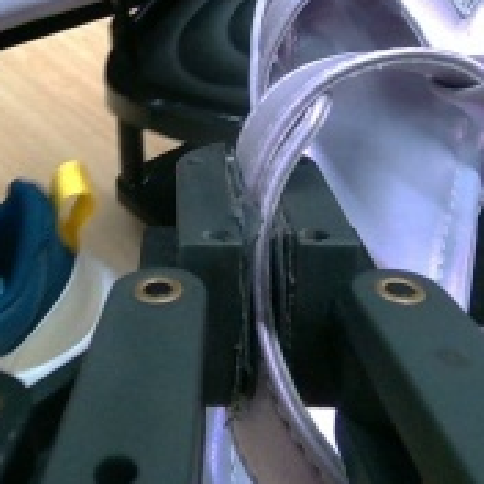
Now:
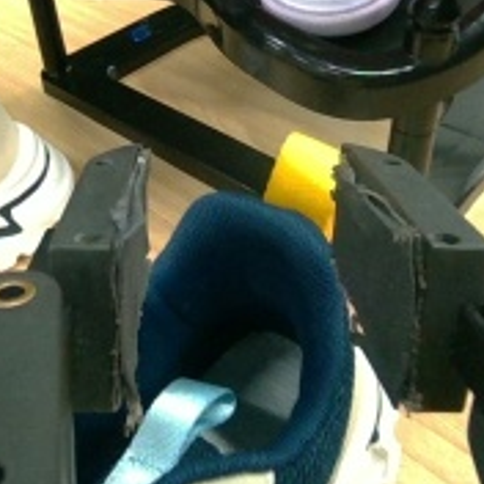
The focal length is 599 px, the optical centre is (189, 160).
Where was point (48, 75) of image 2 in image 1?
[124, 184]
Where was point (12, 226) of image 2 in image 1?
hidden
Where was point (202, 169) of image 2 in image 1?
hidden
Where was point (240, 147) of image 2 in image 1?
hidden
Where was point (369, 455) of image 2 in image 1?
out of view
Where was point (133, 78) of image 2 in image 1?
hidden
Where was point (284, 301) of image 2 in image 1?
out of view
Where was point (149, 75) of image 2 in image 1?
hidden
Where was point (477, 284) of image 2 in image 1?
on the gripper
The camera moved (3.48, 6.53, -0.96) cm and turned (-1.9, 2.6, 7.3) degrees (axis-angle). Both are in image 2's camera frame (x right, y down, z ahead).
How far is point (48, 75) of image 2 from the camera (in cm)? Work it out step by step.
Match in image 1: (124, 184)
Lens distortion: small
Without the rotation = (124, 184) rotated by (1.9, -2.6, -7.3) degrees = (99, 174)
Parallax in y = 174 - 75 = 99 px
Pixels from centre = 174 - 160 = 14 px
Depth = (focal length * move down - pixels from centre * move ahead) / parallax = (599 * 6.53 - 14 * (-0.96)) / 99 = (3911.47 - (-13.44)) / 99 = 3924.91 / 99 = 39.6 cm
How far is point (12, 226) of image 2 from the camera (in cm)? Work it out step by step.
Match in image 1: hidden, so can't triangulate
Depth by eye ~ 27.3 cm
